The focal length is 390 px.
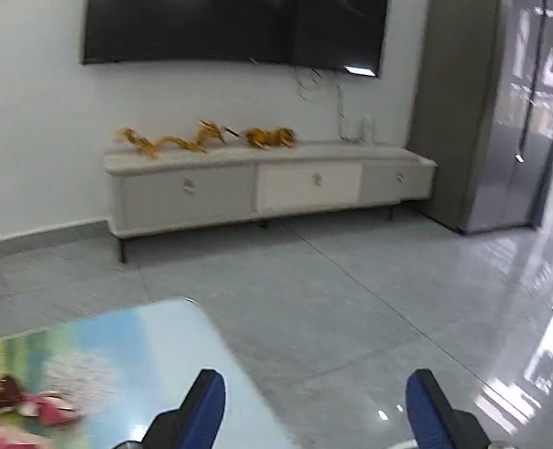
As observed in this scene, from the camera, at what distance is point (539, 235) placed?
2.431m

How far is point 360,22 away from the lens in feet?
6.121

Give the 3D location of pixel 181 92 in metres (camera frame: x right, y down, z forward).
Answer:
(-0.445, -0.617, 1.669)

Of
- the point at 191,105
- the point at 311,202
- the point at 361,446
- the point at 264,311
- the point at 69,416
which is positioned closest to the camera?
the point at 69,416

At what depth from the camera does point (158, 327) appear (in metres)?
0.469

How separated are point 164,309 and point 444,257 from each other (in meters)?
1.718

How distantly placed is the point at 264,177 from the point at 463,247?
47.50 inches

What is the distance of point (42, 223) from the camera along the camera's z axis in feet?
5.184

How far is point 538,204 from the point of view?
245.3 centimetres

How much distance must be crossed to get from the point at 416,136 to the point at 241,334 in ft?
5.994

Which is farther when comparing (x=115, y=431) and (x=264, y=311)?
(x=264, y=311)

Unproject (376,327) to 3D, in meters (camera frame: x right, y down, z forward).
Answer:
(0.345, 0.355, 1.268)

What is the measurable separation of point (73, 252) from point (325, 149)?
4.408 feet

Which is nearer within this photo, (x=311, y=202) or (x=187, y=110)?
(x=187, y=110)

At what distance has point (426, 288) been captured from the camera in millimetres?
1551

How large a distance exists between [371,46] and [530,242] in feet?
5.571

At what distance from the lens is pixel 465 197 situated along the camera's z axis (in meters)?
2.083

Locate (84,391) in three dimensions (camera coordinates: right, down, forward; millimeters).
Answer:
(-216, 173, 354)

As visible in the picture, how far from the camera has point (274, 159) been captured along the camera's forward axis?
1.723 meters

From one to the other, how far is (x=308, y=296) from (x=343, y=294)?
0.472ft

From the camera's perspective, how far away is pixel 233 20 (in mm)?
1588

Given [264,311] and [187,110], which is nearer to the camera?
[264,311]

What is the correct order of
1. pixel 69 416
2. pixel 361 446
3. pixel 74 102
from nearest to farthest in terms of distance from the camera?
pixel 69 416 → pixel 361 446 → pixel 74 102
